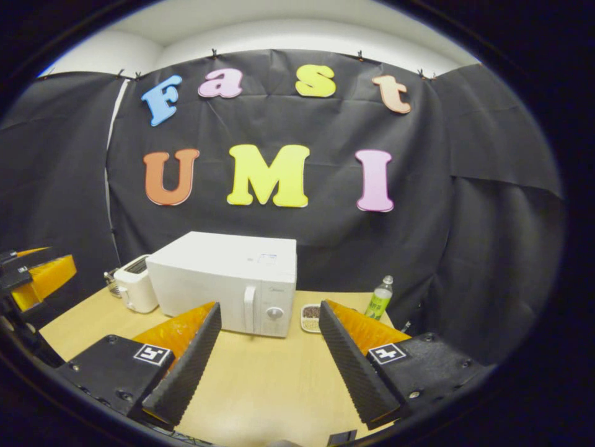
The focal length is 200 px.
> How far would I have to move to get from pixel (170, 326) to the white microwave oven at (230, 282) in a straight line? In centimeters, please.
37.1 cm.
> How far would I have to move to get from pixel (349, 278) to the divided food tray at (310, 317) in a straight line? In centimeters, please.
36.7 cm.
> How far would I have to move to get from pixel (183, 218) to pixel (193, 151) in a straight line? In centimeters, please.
36.8 cm.
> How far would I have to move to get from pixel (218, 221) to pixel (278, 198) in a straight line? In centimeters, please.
29.6 cm.
